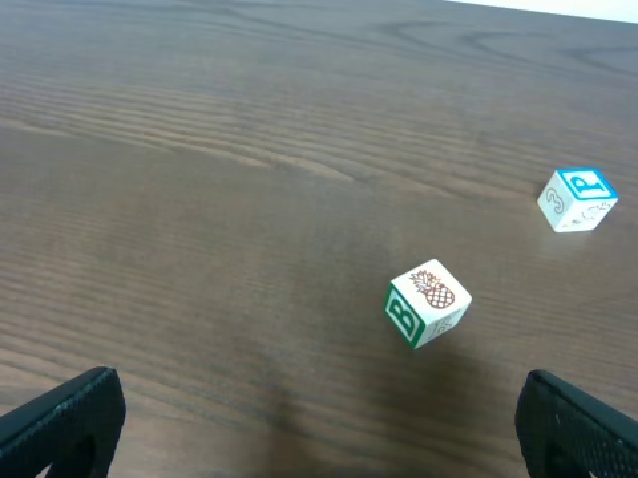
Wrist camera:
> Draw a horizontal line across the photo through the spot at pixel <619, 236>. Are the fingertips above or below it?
below
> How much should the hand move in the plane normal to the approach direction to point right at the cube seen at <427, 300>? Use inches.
2.2 inches to the right and 1.9 inches down
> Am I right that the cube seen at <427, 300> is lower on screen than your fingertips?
no
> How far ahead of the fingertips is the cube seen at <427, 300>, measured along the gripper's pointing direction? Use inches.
4.2 inches
